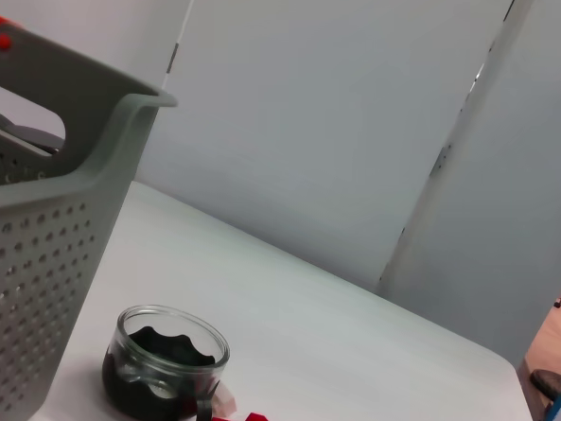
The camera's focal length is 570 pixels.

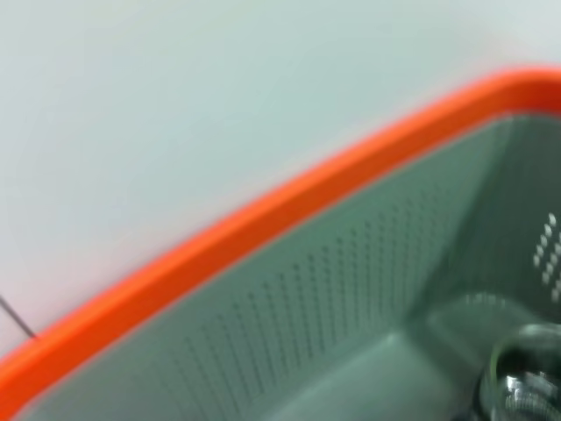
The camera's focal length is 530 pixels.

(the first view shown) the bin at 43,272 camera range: 9.8 inches
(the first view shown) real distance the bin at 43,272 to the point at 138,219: 18.3 inches
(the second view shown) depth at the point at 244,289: 11.3 inches
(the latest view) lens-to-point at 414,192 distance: 12.9 inches
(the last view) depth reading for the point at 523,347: 14.2 inches
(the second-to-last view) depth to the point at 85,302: 18.5 inches
